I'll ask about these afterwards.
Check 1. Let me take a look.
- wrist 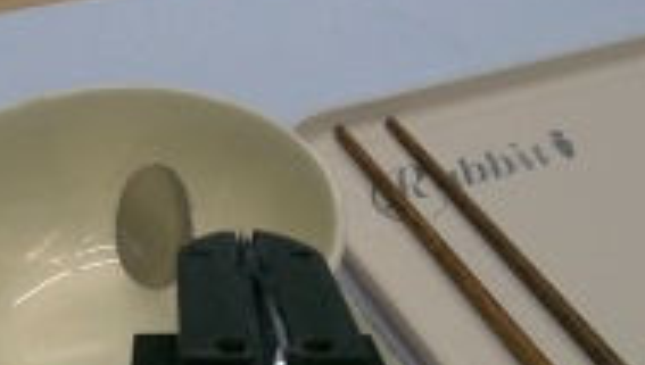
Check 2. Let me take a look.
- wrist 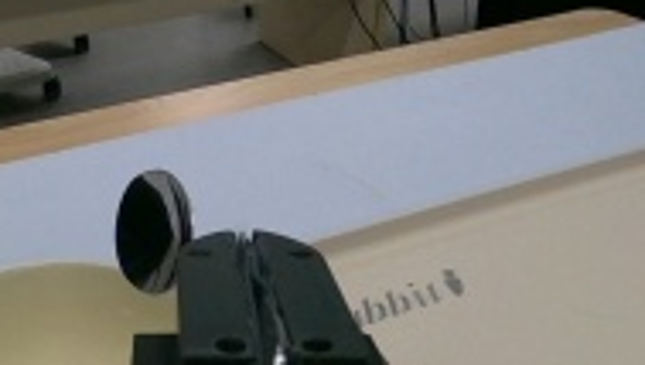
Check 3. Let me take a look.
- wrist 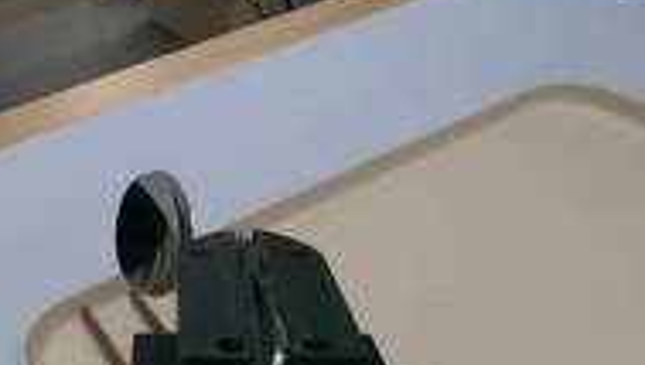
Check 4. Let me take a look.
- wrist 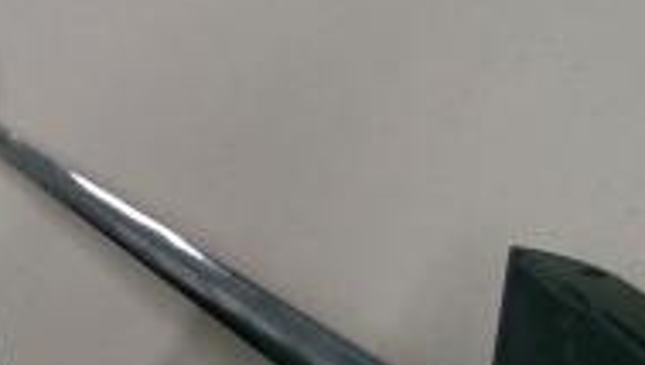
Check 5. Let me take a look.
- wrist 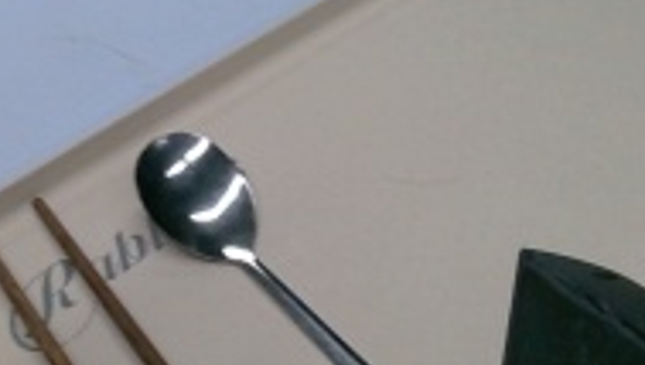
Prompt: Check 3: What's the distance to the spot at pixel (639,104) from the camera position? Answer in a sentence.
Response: The spot at pixel (639,104) sits 47.8 centimetres from the camera.

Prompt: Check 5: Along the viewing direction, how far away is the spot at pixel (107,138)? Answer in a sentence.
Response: The spot at pixel (107,138) sits 27.8 centimetres from the camera.

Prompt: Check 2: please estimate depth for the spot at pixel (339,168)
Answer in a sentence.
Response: In camera coordinates, the spot at pixel (339,168) has a depth of 48.1 centimetres.

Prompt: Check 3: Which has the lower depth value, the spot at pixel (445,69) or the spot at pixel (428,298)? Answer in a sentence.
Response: The nearer to the camera, of the spot at pixel (445,69) and the spot at pixel (428,298), is the spot at pixel (428,298).

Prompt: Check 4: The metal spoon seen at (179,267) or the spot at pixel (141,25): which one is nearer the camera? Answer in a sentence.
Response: Between the metal spoon seen at (179,267) and the spot at pixel (141,25), the one that comes first in depth is the metal spoon seen at (179,267).

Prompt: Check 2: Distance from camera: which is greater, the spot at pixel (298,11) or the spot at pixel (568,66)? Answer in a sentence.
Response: Checking the spot at pixel (298,11) against the spot at pixel (568,66), the farther from the camera turns out to be the spot at pixel (298,11).

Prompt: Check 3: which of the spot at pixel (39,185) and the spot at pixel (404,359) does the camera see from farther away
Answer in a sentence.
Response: Between the spot at pixel (39,185) and the spot at pixel (404,359), the one lying at greater depth is the spot at pixel (39,185).

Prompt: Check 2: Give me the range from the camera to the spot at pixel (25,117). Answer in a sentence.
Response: The spot at pixel (25,117) sits 180.6 centimetres from the camera.

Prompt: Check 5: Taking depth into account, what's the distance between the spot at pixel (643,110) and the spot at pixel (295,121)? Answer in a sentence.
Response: Going straight from the spot at pixel (643,110) to the spot at pixel (295,121) covers 12.1 centimetres.

